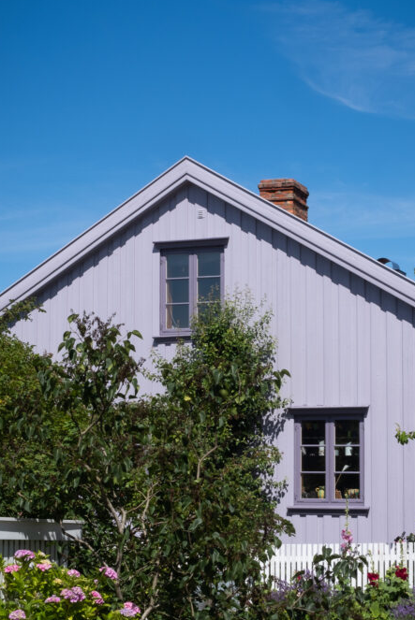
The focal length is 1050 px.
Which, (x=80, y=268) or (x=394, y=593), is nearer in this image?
(x=394, y=593)

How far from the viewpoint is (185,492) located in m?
8.15

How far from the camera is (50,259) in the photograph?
19.7 metres

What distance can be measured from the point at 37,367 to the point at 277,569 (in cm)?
556

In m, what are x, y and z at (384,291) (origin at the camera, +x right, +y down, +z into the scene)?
(2.93, -0.31, 17.36)

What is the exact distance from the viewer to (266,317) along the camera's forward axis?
18094mm

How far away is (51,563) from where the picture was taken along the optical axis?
296 inches

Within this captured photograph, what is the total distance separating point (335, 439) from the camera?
17.6 meters

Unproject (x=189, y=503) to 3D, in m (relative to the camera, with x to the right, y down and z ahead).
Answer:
(-0.14, 1.48, 7.98)

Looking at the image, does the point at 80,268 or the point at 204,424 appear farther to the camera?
the point at 80,268

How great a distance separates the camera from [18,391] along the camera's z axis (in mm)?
12088

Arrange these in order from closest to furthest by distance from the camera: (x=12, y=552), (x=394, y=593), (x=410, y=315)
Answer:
(x=12, y=552) → (x=394, y=593) → (x=410, y=315)

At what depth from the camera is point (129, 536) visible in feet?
26.8

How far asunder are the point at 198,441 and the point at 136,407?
2.68 feet

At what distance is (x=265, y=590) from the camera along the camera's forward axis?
26.5 feet

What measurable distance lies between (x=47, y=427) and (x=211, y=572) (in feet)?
7.16

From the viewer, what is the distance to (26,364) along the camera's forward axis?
42.9 feet

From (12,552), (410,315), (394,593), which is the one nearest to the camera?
(12,552)

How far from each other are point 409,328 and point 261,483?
3596mm

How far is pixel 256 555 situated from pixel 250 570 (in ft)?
1.35

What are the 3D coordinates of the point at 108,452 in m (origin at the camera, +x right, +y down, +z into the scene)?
(-0.77, 1.11, 8.17)

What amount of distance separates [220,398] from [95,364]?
108 cm
